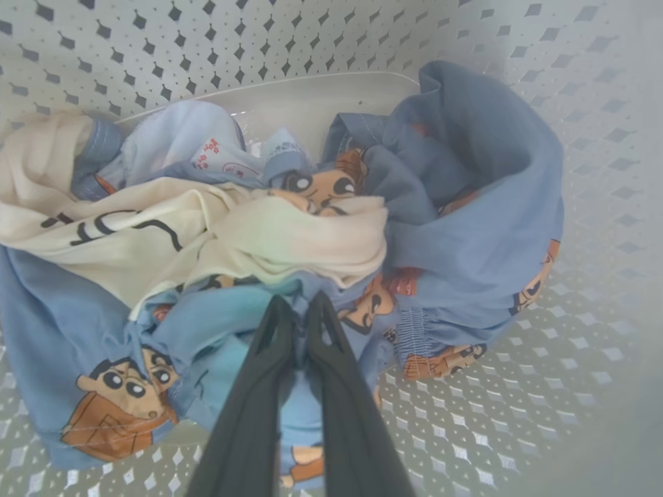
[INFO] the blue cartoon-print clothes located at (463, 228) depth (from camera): 10.6 cm
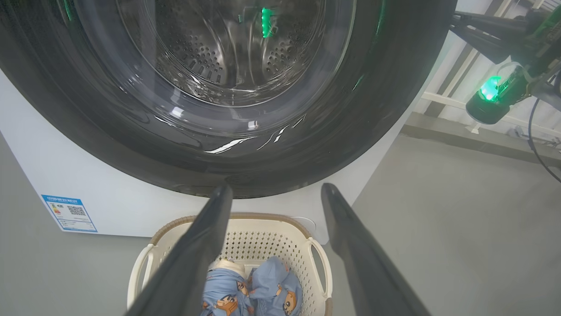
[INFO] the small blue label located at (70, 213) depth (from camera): 40.3 cm
